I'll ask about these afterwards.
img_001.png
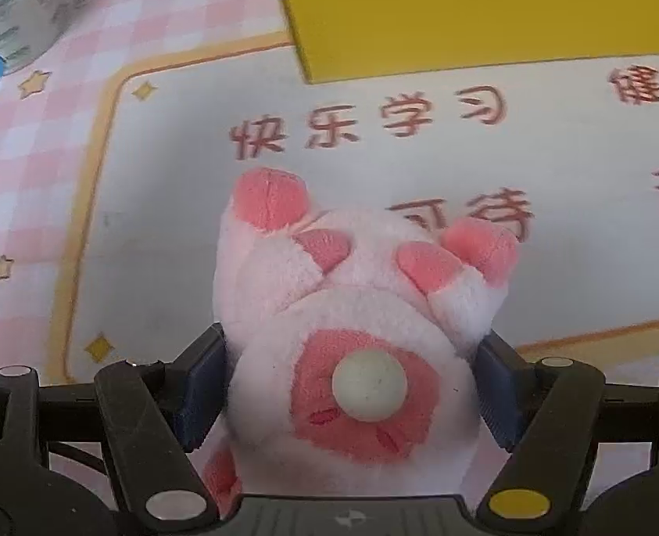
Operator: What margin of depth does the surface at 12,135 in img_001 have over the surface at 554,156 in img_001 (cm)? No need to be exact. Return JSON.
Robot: {"estimate_cm": 7}
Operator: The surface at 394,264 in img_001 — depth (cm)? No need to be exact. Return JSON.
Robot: {"estimate_cm": 13}
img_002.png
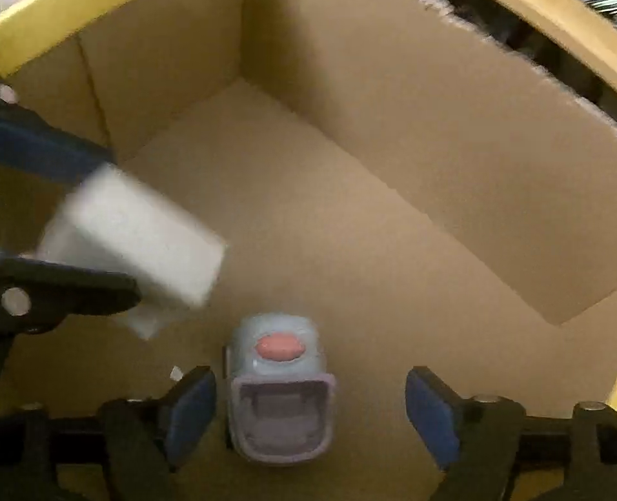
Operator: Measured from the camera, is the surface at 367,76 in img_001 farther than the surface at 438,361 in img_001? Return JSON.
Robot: {"estimate": true}
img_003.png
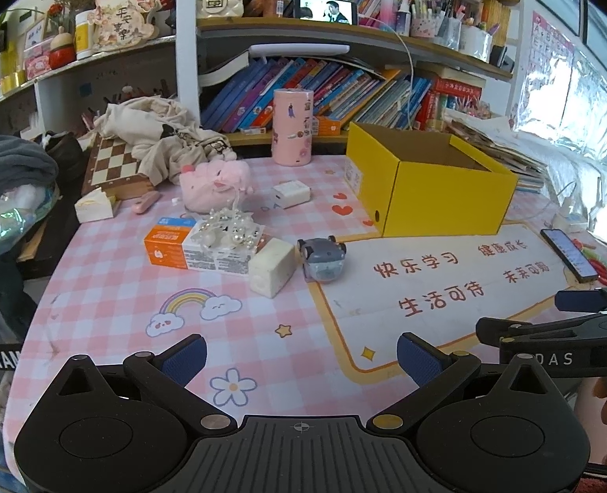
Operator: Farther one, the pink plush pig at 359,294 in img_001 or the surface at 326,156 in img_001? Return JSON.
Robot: {"estimate": "surface at 326,156 in img_001"}
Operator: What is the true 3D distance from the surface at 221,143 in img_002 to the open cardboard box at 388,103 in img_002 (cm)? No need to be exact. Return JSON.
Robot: {"estimate_cm": 9}
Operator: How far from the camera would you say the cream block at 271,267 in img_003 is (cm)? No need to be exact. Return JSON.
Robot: {"estimate_cm": 29}
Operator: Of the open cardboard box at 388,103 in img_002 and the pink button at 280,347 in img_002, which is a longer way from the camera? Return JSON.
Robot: {"estimate": "open cardboard box"}
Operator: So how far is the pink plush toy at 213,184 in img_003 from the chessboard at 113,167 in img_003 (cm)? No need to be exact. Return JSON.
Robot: {"estimate_cm": 30}
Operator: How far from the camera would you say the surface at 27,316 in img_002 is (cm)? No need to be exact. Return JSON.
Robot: {"estimate_cm": 10}
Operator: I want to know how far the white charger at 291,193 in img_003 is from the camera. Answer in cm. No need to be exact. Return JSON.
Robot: {"estimate_cm": 46}
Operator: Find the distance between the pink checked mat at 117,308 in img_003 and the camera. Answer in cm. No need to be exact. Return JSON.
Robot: {"estimate_cm": 28}
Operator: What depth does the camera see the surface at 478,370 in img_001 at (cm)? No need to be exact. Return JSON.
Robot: {"estimate_cm": 12}
